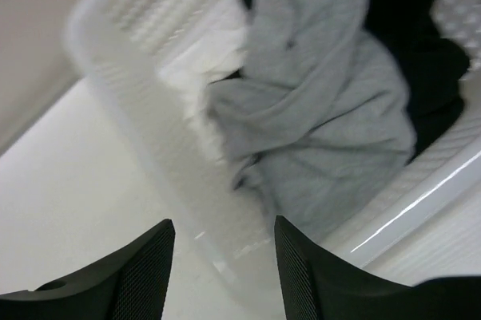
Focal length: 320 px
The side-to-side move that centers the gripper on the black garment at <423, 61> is 14.6 cm right.
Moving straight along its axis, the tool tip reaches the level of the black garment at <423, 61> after 13.4 cm.
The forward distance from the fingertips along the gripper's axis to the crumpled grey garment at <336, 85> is 12.4 cm.
